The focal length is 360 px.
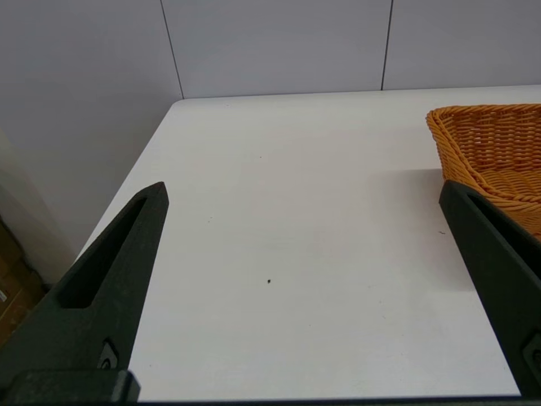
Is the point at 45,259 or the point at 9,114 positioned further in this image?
the point at 45,259

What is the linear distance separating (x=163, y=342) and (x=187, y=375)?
0.137 feet

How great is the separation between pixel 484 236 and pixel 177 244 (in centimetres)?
36.5

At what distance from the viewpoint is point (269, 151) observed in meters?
0.56

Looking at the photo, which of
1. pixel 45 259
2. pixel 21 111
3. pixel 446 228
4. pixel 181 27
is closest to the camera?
pixel 446 228

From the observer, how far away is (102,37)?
0.68 metres

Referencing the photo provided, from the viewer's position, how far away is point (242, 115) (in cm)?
66.5

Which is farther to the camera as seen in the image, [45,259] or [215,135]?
[45,259]

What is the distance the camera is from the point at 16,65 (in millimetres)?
725

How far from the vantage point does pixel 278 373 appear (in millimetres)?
294

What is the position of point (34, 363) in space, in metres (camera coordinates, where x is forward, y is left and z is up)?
(0.063, 0.041, -0.028)

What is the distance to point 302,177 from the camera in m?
0.51

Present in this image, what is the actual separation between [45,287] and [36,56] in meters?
0.86

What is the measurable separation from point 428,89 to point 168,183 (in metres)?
0.53

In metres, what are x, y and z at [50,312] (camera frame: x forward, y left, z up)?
(0.072, 0.043, -0.022)

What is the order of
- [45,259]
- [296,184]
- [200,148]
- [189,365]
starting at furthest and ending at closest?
[45,259]
[200,148]
[296,184]
[189,365]

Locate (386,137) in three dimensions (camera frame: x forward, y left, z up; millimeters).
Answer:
(573, -184, 104)

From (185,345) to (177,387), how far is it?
3.6 cm

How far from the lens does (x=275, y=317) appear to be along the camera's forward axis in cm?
33.4

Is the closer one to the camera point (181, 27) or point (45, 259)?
point (181, 27)

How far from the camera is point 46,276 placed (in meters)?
1.23

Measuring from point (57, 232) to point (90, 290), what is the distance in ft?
3.79

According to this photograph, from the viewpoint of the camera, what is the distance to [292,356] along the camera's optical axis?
11.94 inches
